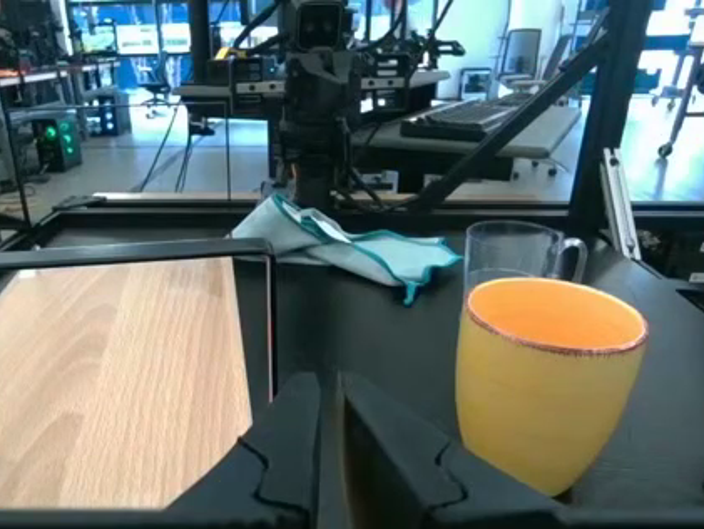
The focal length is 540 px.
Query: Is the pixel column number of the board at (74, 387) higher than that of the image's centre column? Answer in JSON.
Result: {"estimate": "no"}
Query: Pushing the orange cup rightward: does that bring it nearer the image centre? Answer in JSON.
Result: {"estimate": "no"}
